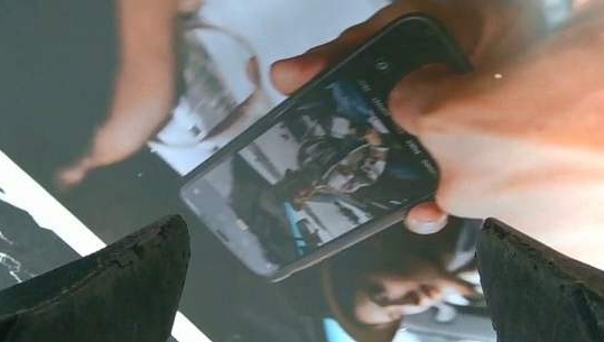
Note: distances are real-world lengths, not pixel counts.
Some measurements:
(1) how far away is the point at x=352, y=303 from the point at x=586, y=208
A rough figure will do. Answer in a sentence.
Solution: Taking depth into account, the point at x=586, y=208 and the point at x=352, y=303 are 5 inches apart.
(2) Tell me the distance from the viewpoint to the point at x=343, y=160. A rough figure will do. Answer in a sentence.
Solution: The estimated depth of the point at x=343, y=160 from the camera is 8 inches.
(3) Estimate the distance between the camera and the point at x=489, y=178. A rough figure will do. Answer in a sentence.
Solution: From the viewpoint of this photo, the point at x=489, y=178 is 7 inches away.
(4) Along the viewing direction, how far away is the point at x=586, y=208? A rough figure will do. Answer in a sentence.
Solution: The camera sees the point at x=586, y=208 at a depth of 7 inches.
(5) From the viewpoint of this shot, is the point at x=352, y=303 under 5 inches away? Yes or no?
Solution: no
(6) Is the point at x=485, y=122 at less than 12 inches from the camera? Yes or no?
Solution: yes
(7) I need to know: is the point at x=154, y=16 nearer the camera than the point at x=158, y=259 is? Yes or no?
Solution: no
